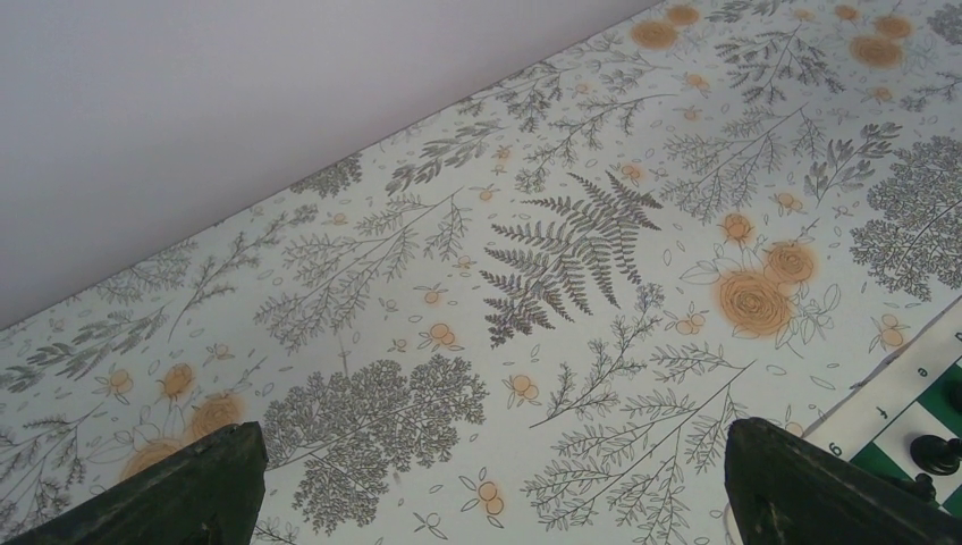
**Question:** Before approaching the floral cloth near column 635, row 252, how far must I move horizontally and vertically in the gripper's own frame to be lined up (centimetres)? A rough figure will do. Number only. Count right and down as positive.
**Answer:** [+10, +5]

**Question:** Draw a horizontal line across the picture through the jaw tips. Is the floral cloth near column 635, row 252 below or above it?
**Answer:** Above

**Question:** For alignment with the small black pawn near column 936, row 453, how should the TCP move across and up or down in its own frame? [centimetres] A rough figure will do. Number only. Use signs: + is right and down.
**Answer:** [+23, +12]

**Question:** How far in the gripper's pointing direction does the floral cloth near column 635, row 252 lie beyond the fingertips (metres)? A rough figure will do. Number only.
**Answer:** 0.23

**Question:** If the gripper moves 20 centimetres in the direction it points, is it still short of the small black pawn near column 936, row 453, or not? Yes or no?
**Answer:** No

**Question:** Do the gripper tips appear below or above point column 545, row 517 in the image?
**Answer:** Above

